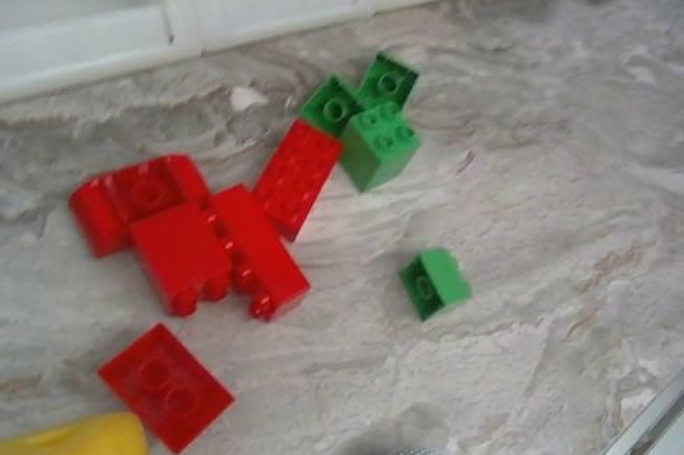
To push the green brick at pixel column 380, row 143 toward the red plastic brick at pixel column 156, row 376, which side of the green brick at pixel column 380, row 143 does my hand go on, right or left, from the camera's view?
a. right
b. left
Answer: a
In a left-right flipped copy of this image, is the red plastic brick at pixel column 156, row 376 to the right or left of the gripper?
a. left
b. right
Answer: b
